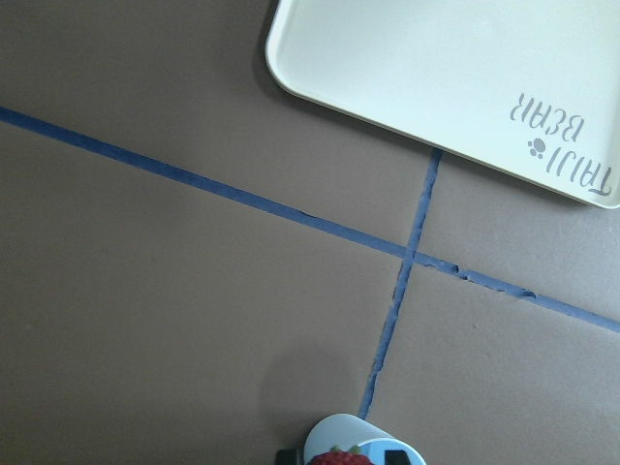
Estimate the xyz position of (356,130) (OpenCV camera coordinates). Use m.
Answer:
(0.040, -0.089, 0.385)

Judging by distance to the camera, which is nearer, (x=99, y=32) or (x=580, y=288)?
(x=99, y=32)

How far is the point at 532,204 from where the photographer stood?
1.395ft

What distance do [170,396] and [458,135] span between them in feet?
1.07

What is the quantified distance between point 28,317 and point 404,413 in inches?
11.79

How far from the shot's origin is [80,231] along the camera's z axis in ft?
1.07

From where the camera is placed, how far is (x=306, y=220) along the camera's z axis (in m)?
0.37

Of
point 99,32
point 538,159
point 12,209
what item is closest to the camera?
point 12,209

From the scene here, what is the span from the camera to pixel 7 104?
319 millimetres

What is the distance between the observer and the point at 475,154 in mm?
400

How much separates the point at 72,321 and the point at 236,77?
0.22m

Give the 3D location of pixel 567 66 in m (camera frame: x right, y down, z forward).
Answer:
(0.254, -0.167, 0.443)

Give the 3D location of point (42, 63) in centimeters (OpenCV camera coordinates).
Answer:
(-19.5, -12.5, 32.6)

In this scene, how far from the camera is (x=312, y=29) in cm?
37.8

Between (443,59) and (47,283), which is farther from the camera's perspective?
(443,59)

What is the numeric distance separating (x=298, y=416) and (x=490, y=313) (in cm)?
19.3

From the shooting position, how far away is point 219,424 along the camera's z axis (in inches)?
13.51

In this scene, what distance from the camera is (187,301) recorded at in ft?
1.12

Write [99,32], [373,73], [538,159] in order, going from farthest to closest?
1. [538,159]
2. [373,73]
3. [99,32]

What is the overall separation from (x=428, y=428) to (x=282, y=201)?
0.23 meters

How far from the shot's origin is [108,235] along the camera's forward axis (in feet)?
1.09

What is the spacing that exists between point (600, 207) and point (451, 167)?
0.549ft

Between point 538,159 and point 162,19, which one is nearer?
point 162,19
